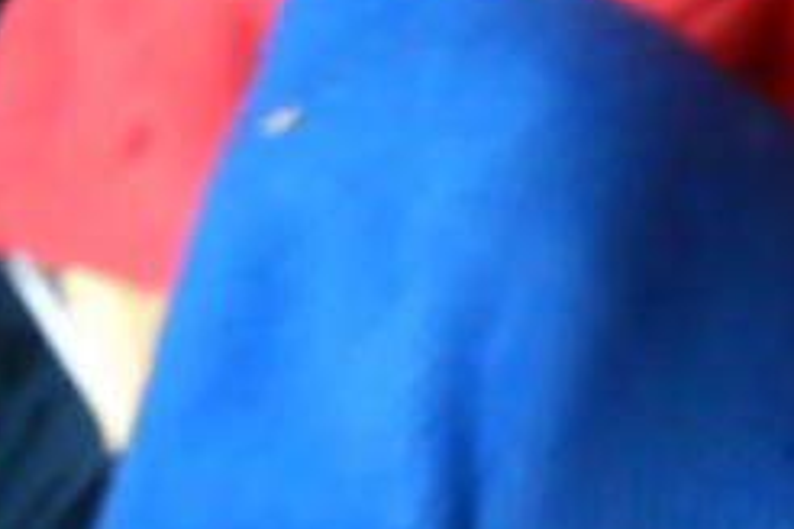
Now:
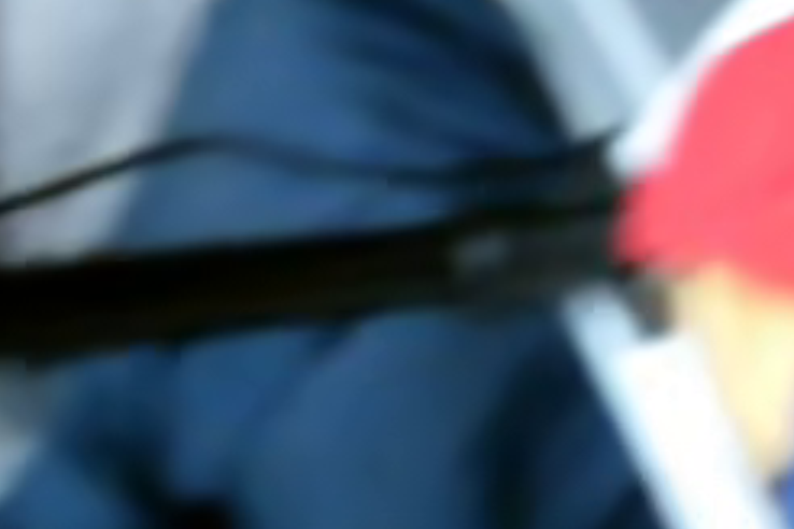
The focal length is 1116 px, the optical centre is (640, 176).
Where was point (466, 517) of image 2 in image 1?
out of view
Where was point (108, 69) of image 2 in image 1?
out of view
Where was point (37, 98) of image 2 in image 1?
out of view
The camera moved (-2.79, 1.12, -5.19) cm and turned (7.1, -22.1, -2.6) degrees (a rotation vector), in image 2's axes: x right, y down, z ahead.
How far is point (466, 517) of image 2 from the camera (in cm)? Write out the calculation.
Match in image 1: out of view, so can't triangulate
Depth ≈ 50.5 cm
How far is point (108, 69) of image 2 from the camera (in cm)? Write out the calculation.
Match in image 1: out of view, so can't triangulate
Depth ≈ 100.6 cm
